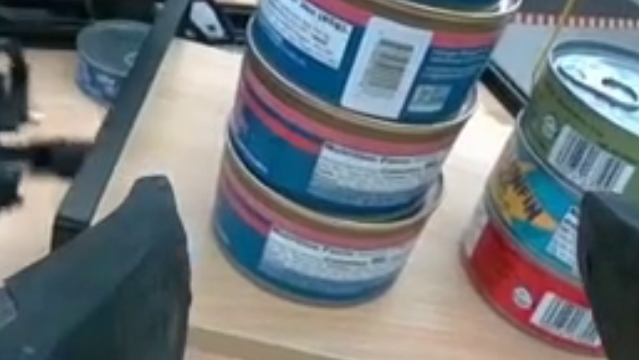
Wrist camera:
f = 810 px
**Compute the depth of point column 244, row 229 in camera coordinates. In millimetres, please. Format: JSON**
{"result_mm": 292}

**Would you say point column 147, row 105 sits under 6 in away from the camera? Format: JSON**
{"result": false}

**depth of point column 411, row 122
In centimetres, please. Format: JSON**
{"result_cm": 26.0}

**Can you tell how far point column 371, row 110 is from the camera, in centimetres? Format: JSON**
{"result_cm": 25.4}

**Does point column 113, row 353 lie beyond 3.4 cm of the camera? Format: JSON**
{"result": true}

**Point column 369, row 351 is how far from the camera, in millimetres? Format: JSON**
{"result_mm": 293}

